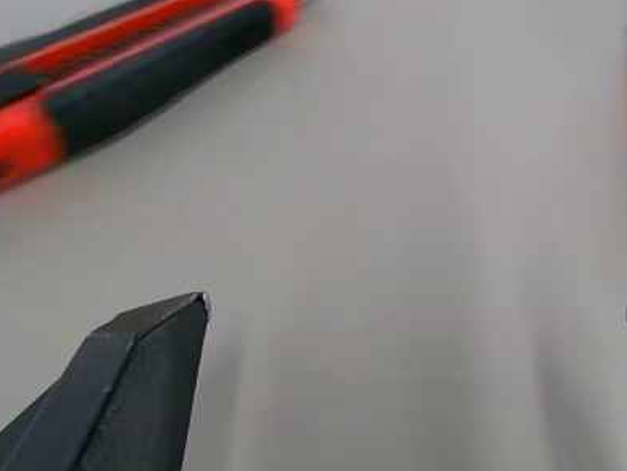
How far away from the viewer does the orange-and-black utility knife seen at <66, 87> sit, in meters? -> Roughly 0.168 meters.
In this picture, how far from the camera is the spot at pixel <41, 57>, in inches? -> Close to 6.9 inches.
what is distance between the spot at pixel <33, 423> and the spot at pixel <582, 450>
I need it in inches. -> Just about 4.1 inches.
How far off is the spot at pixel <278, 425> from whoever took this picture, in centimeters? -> Roughly 12.4 centimeters from the viewpoint.
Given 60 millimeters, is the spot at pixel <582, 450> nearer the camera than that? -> no
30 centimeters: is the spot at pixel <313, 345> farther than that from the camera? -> no
